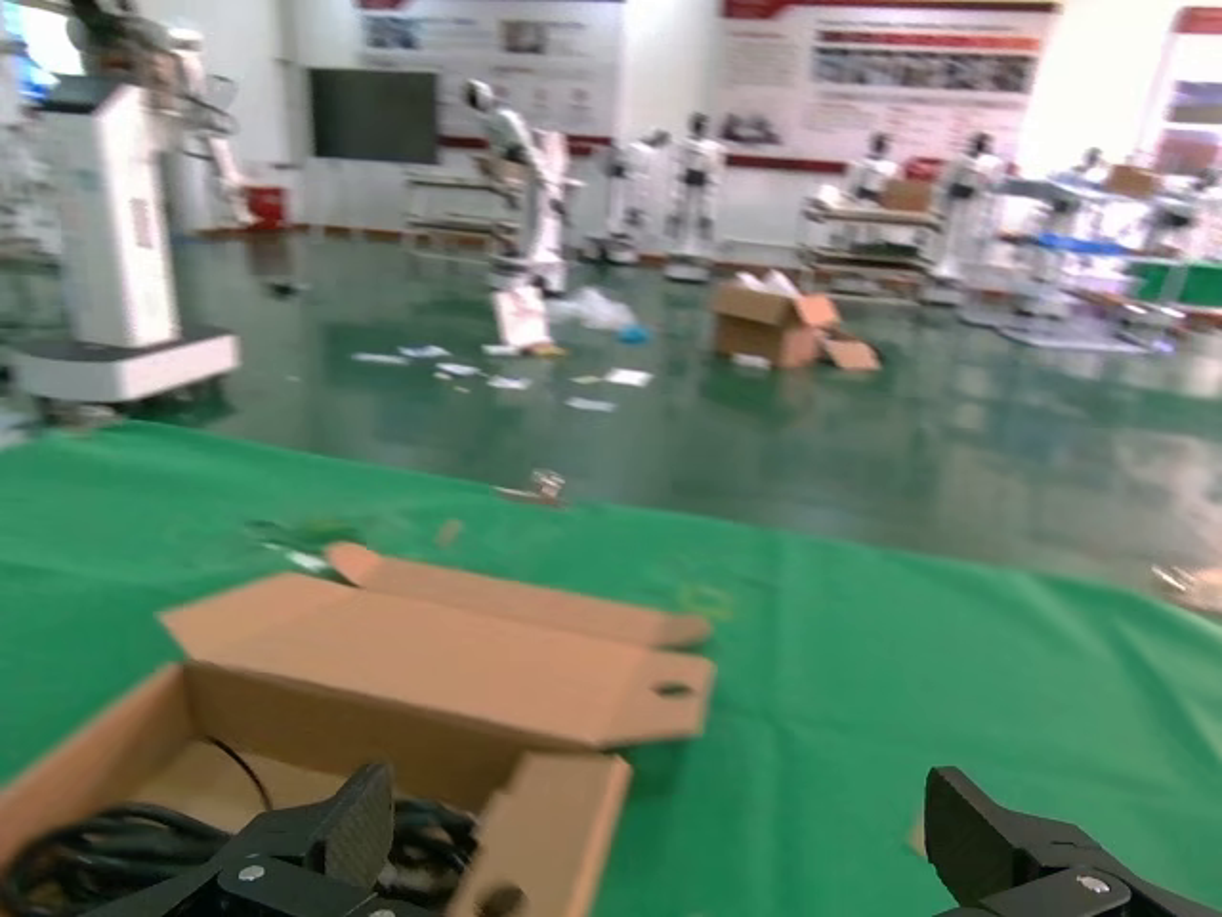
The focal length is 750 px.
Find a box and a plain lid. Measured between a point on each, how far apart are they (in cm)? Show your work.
Box: at (774, 325), depth: about 399.6 cm
Plain lid: at (554, 686), depth: about 44.2 cm
Gap across the image: about 123.9 cm
Depth gap = 399.6 - 44.2 = 355.4 cm
Total distance = sqrt(gap across the image^2 + depth gap^2) = sqrt(123.9^2 + 355.4^2) = 376.4 cm
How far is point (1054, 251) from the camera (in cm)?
491.3
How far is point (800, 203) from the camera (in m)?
5.757
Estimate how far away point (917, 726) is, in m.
0.478
